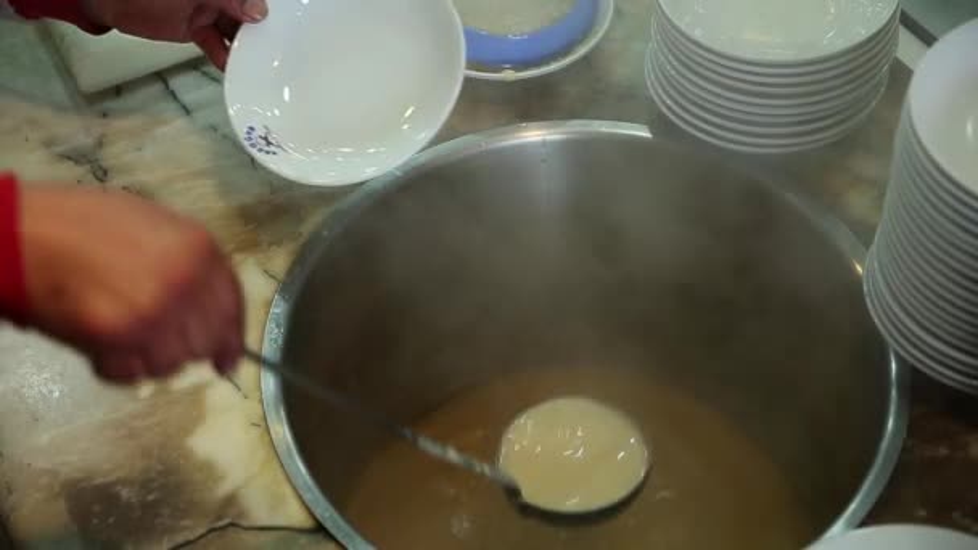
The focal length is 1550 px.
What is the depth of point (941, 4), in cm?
127.6
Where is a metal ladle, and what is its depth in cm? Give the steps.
Location: (386, 423)
Edge pixels: (245, 352), (518, 488)
Apparent span = √((518 − 245)² + (488 − 352)²) = 305 px
True span ≈ 22.7 cm
Distance = focal length × true span ÷ apparent span = 1550 × 22.7 ÷ 305 = 115.4 cm
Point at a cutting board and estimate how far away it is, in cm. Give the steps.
Location: (113, 57)
Edge pixels: (55, 49), (197, 57)
Apparent span = √((197 − 55)² + (57 − 49)²) = 142 px
True span ≈ 12.3 cm
Distance = focal length × true span ÷ apparent span = 1550 × 12.3 ÷ 142 = 134.3 cm
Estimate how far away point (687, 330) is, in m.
1.411
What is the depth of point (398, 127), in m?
1.270
